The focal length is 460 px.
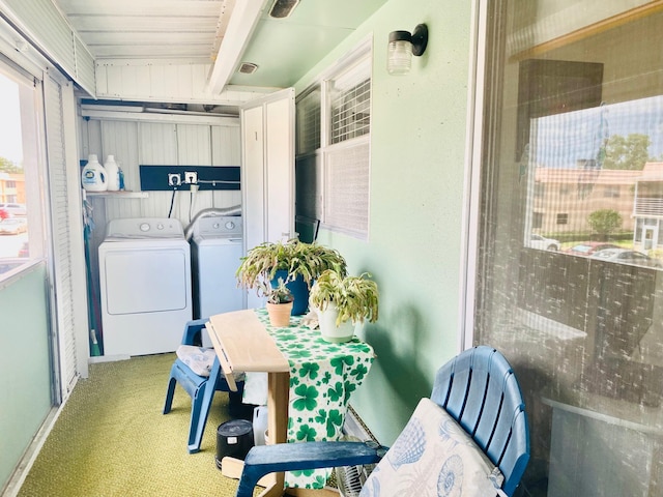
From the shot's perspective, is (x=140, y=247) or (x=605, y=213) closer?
(x=605, y=213)

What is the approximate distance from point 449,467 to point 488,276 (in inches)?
22.8

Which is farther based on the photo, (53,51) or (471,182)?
(53,51)

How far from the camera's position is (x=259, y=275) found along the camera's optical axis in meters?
2.37

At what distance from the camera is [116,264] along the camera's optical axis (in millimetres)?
3719

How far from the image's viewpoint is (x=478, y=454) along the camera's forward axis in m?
1.09

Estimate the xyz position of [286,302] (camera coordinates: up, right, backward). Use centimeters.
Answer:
(-27, -22, -225)

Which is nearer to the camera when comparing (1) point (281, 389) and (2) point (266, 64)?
(1) point (281, 389)

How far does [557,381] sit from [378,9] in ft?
5.92

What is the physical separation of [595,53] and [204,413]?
2.34 metres

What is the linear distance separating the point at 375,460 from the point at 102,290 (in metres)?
3.03

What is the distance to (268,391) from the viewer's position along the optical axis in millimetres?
1990

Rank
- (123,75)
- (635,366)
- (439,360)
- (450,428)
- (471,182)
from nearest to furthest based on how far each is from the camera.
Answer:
(635,366)
(450,428)
(471,182)
(439,360)
(123,75)

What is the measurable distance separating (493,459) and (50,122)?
10.0ft

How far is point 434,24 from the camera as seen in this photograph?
170cm

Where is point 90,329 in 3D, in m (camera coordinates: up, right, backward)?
(-0.68, -2.01, -3.84)

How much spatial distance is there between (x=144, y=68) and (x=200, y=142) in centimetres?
99

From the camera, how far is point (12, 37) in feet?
7.07

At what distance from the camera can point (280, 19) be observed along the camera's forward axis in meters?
2.28

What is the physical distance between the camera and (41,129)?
276 centimetres

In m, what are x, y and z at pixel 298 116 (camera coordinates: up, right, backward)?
(1.08, -0.27, -3.76)

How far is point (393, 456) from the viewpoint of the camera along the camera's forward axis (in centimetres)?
136

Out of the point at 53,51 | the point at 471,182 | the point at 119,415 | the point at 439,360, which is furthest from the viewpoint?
the point at 119,415
